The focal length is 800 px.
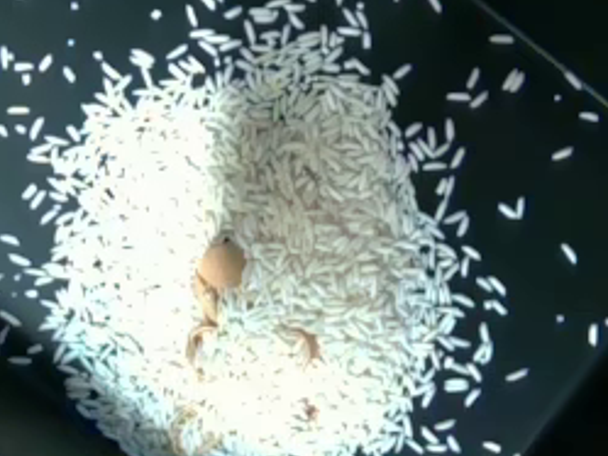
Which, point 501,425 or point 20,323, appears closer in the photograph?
point 20,323

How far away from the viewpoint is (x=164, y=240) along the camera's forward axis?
225 mm

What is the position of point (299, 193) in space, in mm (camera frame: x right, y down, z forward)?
(-2, -10, 229)

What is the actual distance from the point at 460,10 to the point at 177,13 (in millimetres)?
82

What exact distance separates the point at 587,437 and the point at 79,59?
0.597 ft

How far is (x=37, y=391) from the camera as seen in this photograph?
223 millimetres

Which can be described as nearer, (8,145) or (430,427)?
(8,145)

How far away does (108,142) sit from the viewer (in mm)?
224

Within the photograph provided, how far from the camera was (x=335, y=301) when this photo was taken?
0.231 m

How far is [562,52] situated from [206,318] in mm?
128

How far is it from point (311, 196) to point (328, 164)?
0.034ft

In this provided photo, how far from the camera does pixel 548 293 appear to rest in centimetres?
24.4

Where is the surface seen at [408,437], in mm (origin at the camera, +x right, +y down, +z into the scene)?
(31, 63, 239)

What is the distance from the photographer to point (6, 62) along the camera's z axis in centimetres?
22.0

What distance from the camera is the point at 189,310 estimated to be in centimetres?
22.6

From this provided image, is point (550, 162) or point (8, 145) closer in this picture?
point (8, 145)

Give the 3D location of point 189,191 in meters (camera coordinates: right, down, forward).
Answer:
(-0.033, -0.010, 0.226)

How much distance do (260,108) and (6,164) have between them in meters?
0.075

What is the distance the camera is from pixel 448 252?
9.37 inches

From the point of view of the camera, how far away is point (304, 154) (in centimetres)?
23.0
